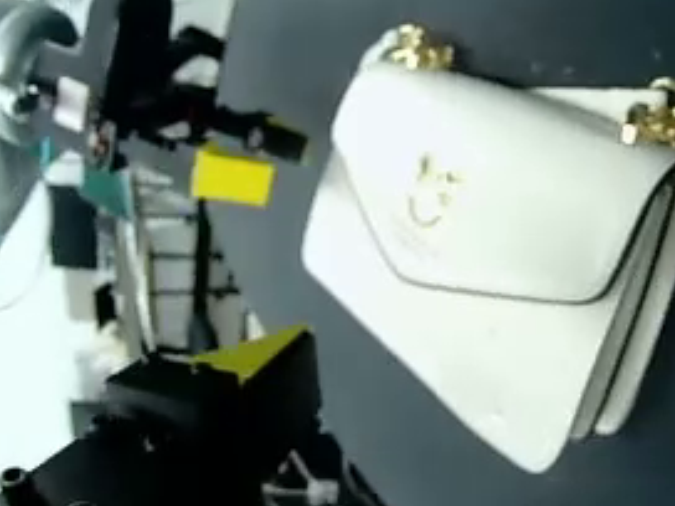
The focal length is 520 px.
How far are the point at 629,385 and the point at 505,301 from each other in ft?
0.22

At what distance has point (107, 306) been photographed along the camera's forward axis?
3.49 m

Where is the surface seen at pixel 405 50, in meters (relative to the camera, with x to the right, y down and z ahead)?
(0.036, -0.113, 0.280)

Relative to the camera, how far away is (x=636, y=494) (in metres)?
0.20

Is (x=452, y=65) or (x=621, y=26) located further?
(x=452, y=65)

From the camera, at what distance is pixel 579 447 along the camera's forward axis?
0.734 ft

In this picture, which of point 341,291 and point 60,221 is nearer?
point 341,291

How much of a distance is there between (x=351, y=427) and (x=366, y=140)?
9.88 inches

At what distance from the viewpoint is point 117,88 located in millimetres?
295

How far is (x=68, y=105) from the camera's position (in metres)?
0.30

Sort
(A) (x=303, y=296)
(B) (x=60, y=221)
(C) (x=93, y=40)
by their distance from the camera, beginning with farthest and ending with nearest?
(B) (x=60, y=221) > (A) (x=303, y=296) > (C) (x=93, y=40)

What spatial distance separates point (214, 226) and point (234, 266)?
0.11m

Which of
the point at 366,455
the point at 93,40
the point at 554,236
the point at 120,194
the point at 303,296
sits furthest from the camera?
the point at 120,194

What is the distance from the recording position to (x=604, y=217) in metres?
0.15

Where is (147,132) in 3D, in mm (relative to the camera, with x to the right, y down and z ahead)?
(-124, -68, 315)

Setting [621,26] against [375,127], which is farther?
[375,127]

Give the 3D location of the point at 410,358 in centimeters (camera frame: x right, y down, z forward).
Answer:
(3.3, 5.2, 25.2)

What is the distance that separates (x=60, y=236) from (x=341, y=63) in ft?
10.47

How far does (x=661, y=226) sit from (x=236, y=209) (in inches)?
21.71

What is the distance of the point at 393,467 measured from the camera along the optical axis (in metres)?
0.37

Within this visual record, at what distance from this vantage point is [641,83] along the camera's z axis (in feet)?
0.60

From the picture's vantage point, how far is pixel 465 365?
8.63 inches

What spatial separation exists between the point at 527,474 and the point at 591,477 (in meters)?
0.04
